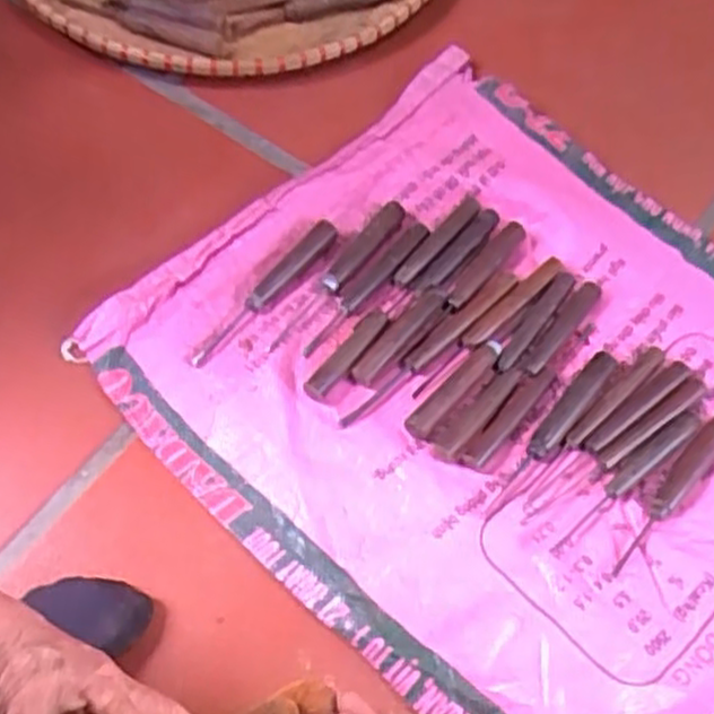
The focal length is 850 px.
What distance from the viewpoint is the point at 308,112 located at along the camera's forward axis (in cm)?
85.4

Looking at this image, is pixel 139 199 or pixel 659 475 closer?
pixel 659 475

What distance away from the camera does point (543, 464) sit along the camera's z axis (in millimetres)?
680

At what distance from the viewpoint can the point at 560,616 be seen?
2.037 ft

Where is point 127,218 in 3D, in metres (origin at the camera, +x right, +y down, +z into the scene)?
(-0.197, -0.118, 0.737)

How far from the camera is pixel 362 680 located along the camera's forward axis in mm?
598

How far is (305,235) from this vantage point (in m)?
0.765

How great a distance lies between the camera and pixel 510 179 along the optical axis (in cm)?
79.0

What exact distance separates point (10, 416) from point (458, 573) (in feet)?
1.242

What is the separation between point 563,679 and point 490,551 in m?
0.105

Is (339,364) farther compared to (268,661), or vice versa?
(339,364)

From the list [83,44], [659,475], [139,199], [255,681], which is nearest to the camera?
[255,681]

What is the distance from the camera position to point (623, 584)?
635 millimetres

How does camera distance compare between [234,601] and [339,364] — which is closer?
[234,601]

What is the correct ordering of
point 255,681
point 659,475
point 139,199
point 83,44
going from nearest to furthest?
point 255,681, point 659,475, point 139,199, point 83,44

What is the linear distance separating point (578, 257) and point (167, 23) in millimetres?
452

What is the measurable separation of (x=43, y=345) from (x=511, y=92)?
1.628 feet

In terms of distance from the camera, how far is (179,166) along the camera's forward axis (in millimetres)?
777

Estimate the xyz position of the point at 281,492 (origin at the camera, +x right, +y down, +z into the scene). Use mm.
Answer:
(-59, 106, 658)

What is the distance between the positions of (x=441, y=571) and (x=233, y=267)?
0.314 meters

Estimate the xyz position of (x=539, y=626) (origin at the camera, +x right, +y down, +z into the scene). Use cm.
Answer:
(13.5, 19.9, 61.7)

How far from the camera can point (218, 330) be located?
2.364ft

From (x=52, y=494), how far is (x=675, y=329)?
537mm
